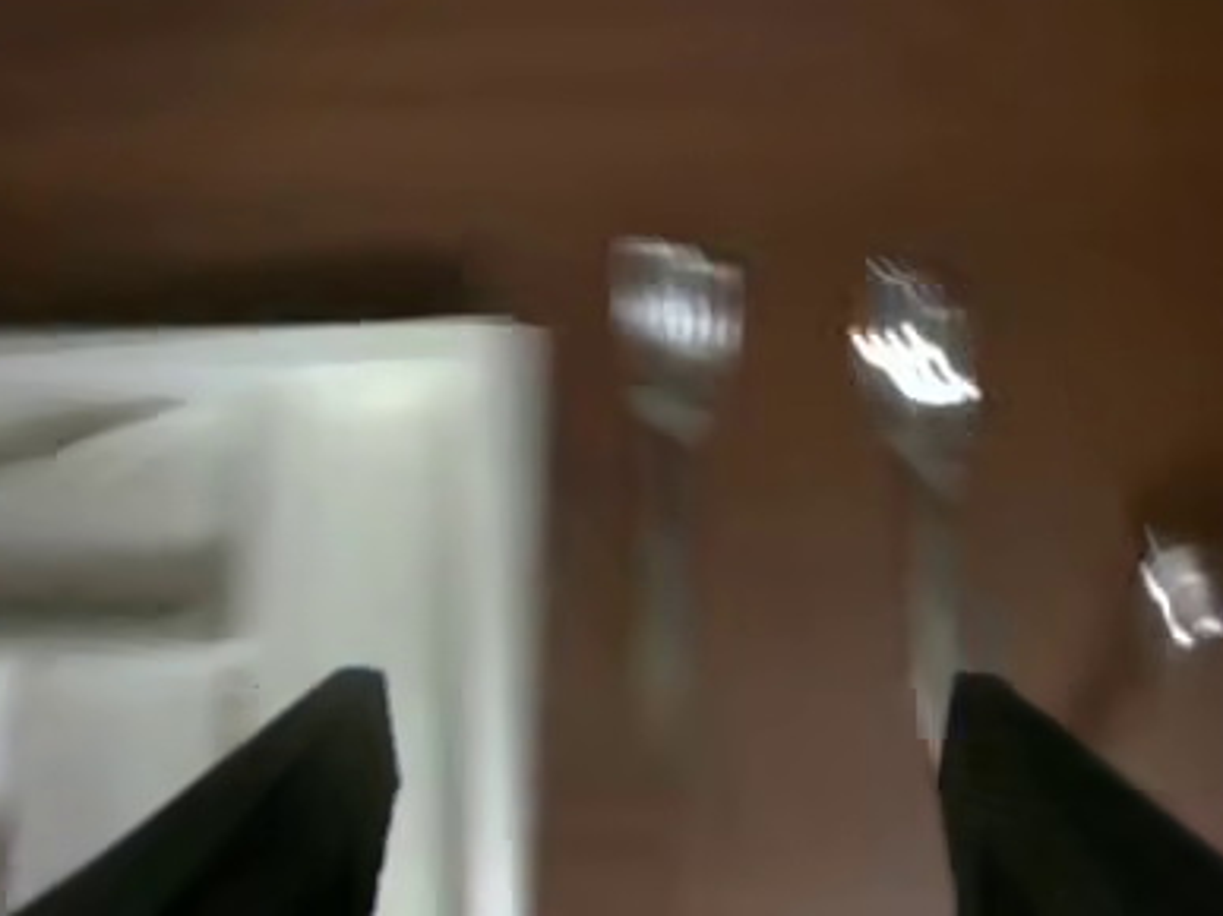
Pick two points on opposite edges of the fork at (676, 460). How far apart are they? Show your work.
Physical span ~ 18.2 cm
Endpoints: (676, 244), (676, 715)
Span in the image = 715 - 244 = 471 px
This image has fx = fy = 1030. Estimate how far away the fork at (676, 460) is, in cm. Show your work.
Distance from the camera = focal length * physical span / span in the image = 1030 * 18.2 / 471 = 39.8 cm
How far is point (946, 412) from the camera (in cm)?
39.6
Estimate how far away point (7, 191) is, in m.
0.437
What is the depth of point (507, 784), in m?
0.338
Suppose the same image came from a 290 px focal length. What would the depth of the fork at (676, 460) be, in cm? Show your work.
Distance from the camera = focal length * physical span / span in the image = 290 * 18.2 / 471 = 11.2 cm
